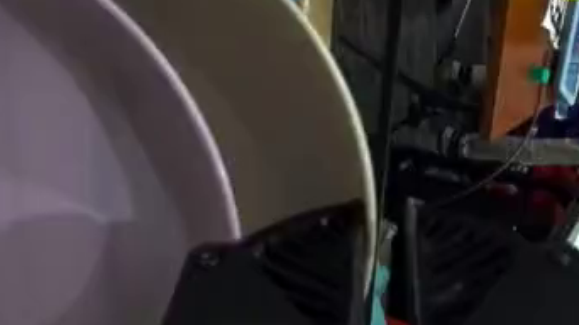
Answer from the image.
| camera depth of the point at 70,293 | 0.217 m |
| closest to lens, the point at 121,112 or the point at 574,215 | The point at 121,112 |
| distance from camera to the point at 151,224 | 0.201 m |
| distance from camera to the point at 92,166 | 0.195 m |
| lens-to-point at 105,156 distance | 0.191 m |
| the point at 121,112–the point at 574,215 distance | 2.925 m |
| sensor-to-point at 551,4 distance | 1.755 m |
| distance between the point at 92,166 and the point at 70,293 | 0.049 m |
